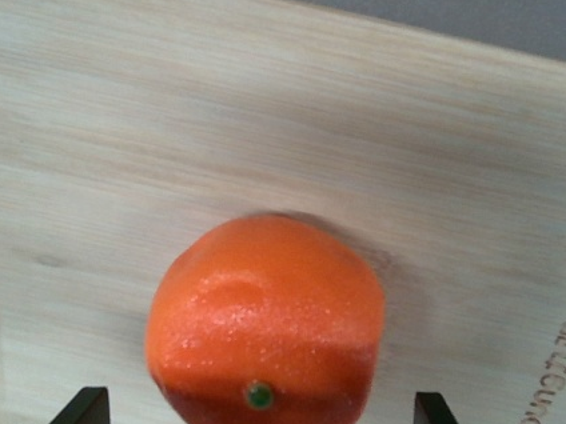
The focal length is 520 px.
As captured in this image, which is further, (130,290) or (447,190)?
(130,290)

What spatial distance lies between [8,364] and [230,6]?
171mm

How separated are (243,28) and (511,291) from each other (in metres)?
0.13

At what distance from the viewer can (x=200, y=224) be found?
0.19 metres

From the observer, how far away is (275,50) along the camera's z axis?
0.17 metres

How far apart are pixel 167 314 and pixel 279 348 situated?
35 mm

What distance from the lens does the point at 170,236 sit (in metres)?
0.19

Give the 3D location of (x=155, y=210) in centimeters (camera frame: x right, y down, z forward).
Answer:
(-4.6, -0.1, 18.7)

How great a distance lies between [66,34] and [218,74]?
52 mm

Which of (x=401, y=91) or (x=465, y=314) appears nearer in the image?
(x=401, y=91)

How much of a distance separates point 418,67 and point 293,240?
6.8 centimetres

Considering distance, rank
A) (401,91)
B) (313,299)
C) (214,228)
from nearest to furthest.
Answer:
1. (313,299)
2. (401,91)
3. (214,228)

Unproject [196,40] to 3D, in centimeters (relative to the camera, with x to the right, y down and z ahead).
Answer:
(-2.8, -5.5, 16.8)

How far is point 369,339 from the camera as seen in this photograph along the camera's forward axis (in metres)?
0.15

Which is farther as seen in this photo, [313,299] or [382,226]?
[382,226]

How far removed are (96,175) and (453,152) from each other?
124 mm

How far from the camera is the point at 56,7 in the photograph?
16.9 centimetres

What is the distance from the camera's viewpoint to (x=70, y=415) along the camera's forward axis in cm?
13.1

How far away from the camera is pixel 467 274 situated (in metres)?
0.18

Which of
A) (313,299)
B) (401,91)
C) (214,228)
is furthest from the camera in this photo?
(214,228)

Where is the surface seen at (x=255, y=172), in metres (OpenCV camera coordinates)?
(-0.009, -0.013, 0.179)

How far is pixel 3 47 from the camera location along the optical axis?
0.17 m

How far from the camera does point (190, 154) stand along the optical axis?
18.0 centimetres
